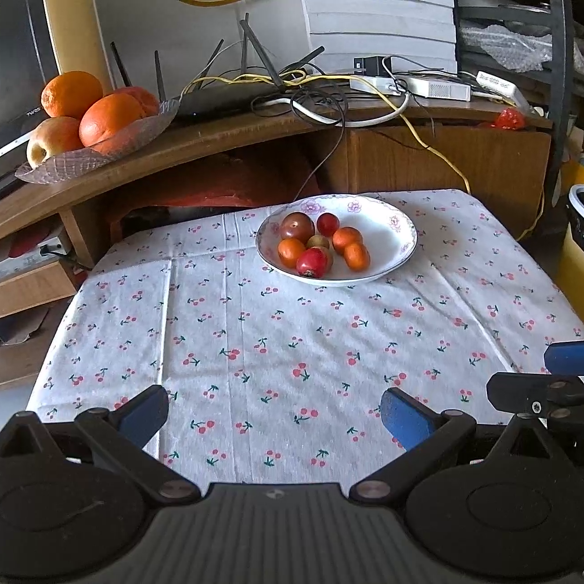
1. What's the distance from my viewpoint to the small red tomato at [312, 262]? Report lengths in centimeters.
Roughly 31.9 cm from the viewpoint.
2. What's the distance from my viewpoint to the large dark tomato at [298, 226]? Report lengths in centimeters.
Roughly 36.8 cm from the viewpoint.
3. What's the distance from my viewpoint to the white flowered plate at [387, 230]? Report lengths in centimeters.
Roughly 38.3 cm from the viewpoint.
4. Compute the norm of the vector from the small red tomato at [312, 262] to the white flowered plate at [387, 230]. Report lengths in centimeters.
Roughly 13.0 cm.
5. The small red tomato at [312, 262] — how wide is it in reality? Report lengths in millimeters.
roughly 30 mm
